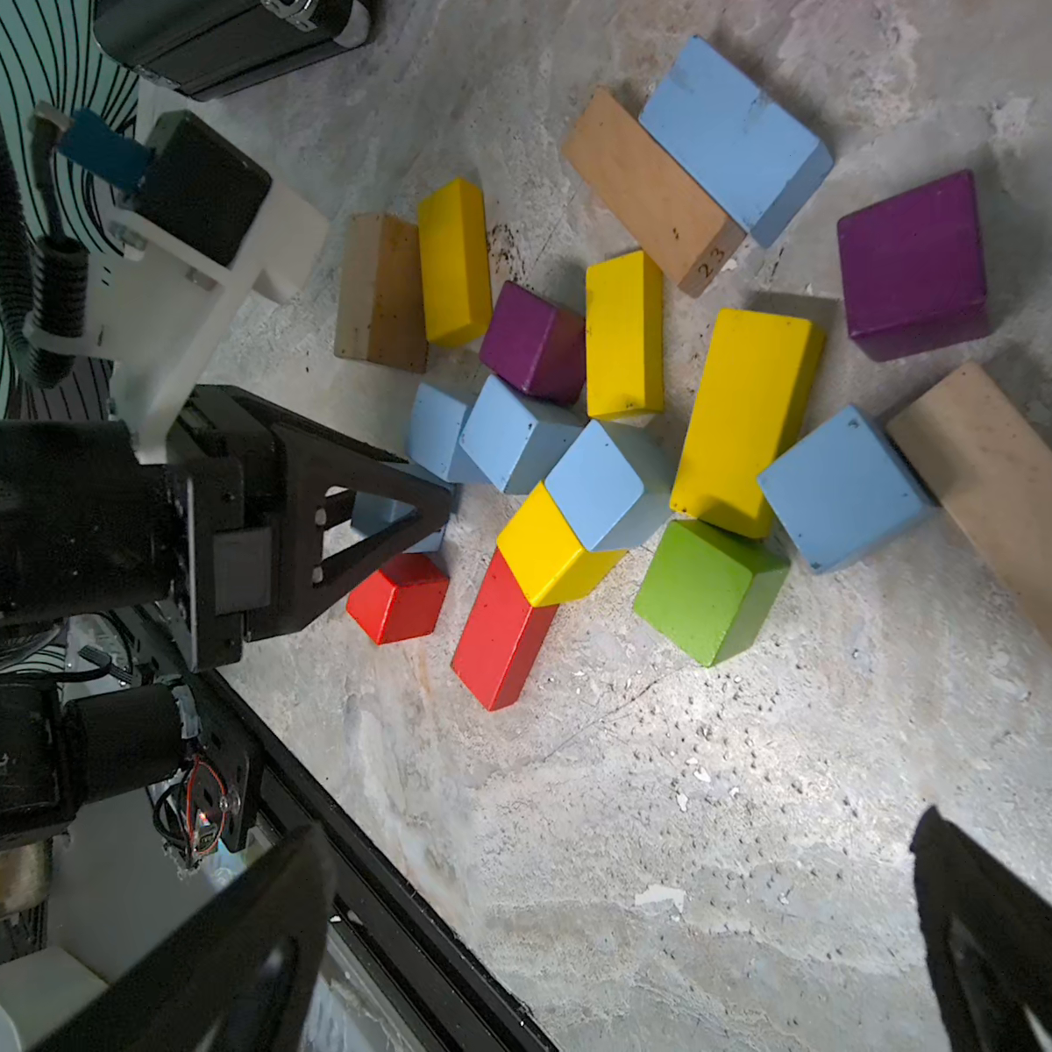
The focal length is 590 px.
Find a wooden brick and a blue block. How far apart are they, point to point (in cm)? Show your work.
Wooden brick: at (380, 301), depth: about 25.8 cm
Blue block: at (725, 129), depth: about 18.0 cm
Gap in the image plane: about 13.7 cm
Depth gap = 25.8 - 18.0 = 7.8 cm
Distance = sqrt(gap in the image plane^2 + depth gap^2) = sqrt(13.7^2 + 7.8^2) = 15.8 cm
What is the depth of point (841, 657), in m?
0.175
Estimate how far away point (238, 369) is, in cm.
39.4
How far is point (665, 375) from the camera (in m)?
0.208
